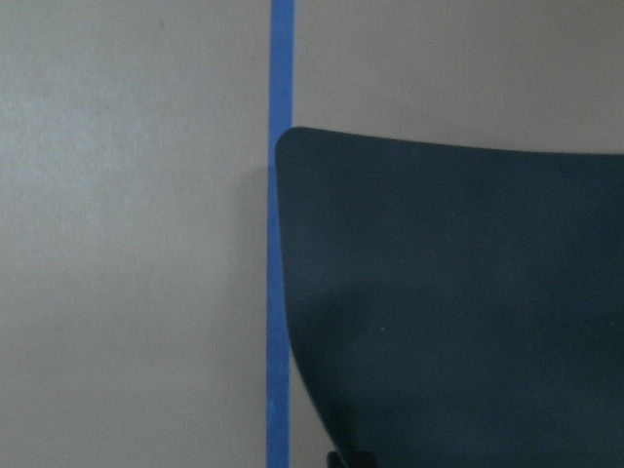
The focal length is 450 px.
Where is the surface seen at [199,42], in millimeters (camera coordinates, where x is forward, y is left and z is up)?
(200, 50, 84)

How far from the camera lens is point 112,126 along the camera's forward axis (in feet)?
0.654

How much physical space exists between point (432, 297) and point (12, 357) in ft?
0.617

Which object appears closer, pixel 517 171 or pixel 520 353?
pixel 520 353

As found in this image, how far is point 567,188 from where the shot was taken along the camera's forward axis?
0.687 feet

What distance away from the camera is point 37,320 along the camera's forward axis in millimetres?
201

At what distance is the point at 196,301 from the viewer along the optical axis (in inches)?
7.88

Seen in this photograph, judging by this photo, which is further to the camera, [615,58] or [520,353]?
[615,58]

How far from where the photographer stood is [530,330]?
0.626 ft

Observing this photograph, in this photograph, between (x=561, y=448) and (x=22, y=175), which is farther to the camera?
(x=22, y=175)

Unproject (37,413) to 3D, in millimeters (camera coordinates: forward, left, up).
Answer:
(202, 124, -82)

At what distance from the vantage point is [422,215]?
195 millimetres

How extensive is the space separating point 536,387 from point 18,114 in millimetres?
253

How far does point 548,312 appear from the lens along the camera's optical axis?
194mm

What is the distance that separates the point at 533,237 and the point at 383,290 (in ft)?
0.244

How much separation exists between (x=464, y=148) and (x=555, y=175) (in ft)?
0.149

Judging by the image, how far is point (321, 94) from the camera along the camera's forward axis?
20.2cm

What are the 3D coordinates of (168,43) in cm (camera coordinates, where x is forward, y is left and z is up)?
(19.9, 6.4, 8.4)

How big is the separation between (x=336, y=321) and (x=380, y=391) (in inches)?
1.27

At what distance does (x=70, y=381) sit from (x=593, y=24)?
291 millimetres

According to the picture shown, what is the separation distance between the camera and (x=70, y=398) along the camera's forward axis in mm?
202
